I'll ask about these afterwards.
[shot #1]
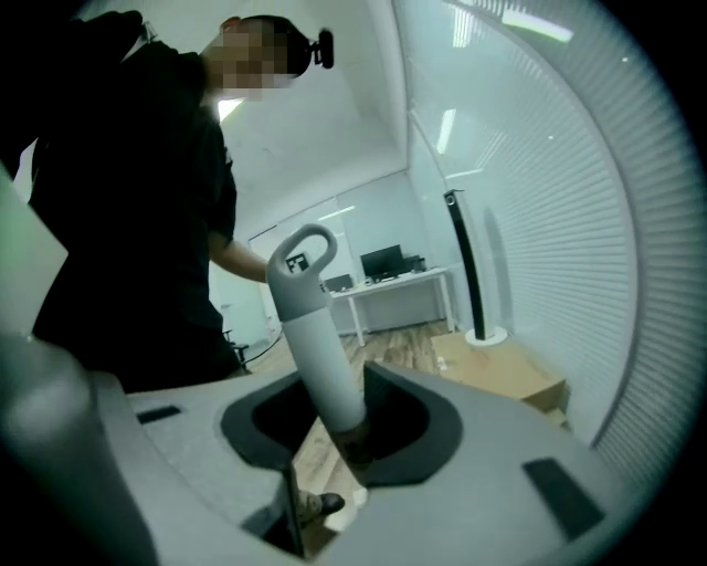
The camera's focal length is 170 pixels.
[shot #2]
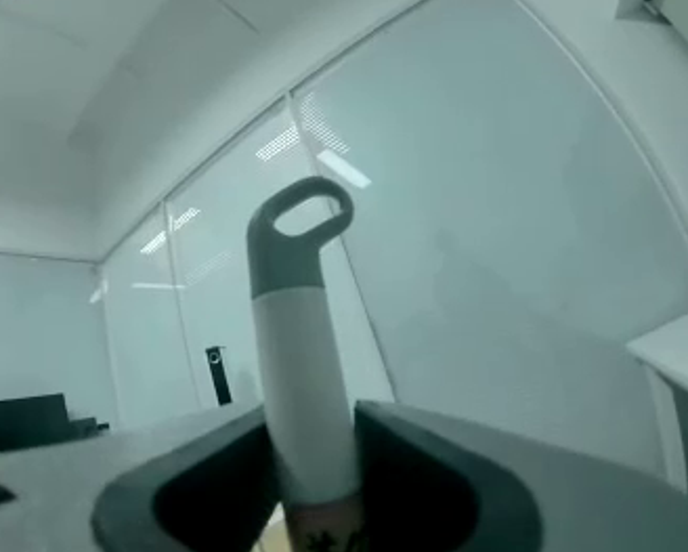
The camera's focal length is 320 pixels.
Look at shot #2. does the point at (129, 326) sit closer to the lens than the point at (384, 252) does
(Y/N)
N
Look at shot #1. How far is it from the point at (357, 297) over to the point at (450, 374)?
1.92 m
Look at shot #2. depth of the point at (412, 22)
1.14 m
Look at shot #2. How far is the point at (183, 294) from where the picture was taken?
1.71 m
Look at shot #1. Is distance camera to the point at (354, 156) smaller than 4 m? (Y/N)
Y
